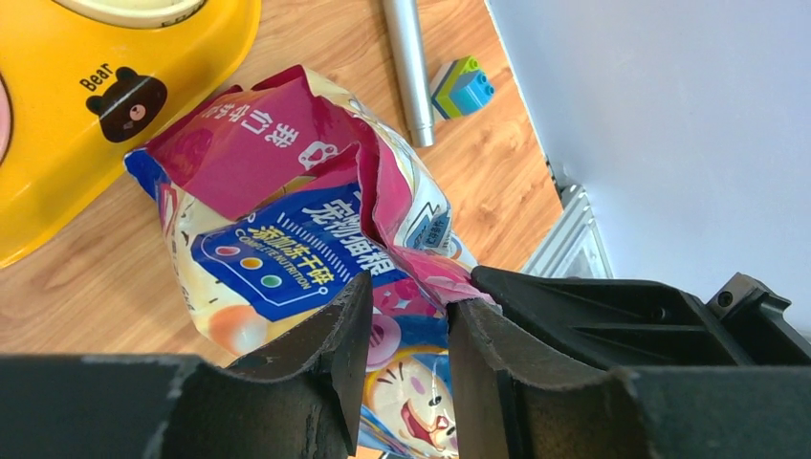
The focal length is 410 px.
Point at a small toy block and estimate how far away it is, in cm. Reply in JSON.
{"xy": [461, 86], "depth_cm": 43.4}
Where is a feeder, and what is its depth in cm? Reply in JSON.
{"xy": [57, 143], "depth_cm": 24.5}
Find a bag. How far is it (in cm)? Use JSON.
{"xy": [287, 225], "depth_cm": 21.1}
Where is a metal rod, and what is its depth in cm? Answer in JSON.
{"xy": [409, 72], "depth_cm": 43.5}
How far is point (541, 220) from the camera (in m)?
0.66
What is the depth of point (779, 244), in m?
0.57
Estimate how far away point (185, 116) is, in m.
0.32
